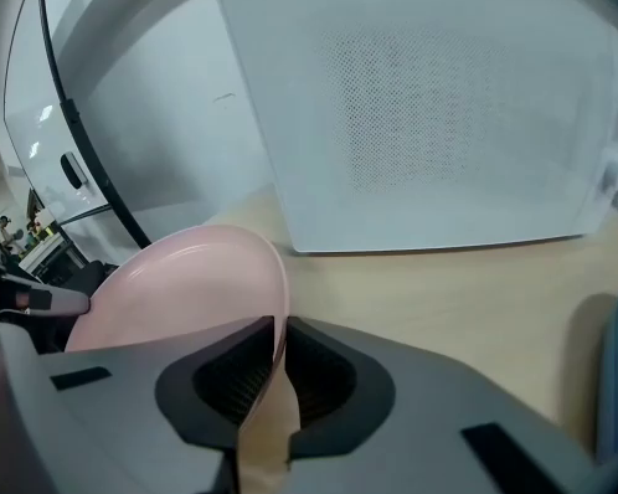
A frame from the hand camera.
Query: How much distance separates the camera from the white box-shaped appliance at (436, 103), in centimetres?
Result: 9.0 cm
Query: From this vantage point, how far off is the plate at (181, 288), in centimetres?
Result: 16.5 cm
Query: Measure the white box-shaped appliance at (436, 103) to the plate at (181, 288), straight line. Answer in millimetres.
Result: 264 mm
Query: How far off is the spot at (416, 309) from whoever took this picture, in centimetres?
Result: 15.2 cm
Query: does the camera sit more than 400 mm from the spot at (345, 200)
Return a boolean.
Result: False
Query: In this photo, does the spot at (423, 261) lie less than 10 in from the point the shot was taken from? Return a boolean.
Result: True
